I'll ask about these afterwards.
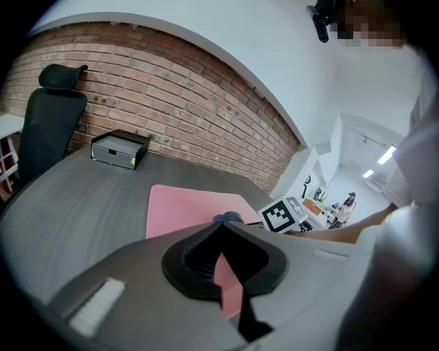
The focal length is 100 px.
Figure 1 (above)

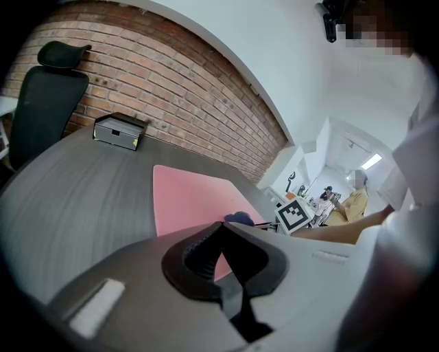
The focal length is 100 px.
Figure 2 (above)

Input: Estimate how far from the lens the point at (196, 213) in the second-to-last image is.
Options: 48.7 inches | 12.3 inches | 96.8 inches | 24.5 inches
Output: 12.3 inches
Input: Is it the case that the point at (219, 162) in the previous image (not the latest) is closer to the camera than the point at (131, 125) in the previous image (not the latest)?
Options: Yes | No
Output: No
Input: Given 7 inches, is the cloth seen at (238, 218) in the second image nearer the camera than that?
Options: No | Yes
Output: No
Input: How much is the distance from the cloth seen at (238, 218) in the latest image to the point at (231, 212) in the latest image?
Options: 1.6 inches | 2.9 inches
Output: 2.9 inches
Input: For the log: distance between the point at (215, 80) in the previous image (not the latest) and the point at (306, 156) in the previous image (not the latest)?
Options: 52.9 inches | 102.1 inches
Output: 52.9 inches
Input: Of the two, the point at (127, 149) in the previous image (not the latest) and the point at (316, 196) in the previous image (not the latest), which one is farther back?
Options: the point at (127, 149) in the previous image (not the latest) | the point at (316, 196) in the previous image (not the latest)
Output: the point at (316, 196) in the previous image (not the latest)
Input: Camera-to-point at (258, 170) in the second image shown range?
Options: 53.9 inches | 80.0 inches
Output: 53.9 inches
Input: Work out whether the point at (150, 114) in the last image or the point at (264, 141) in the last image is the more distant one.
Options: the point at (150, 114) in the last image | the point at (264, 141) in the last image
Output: the point at (264, 141) in the last image
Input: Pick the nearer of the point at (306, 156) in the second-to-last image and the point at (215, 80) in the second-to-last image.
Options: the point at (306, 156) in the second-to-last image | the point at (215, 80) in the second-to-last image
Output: the point at (215, 80) in the second-to-last image
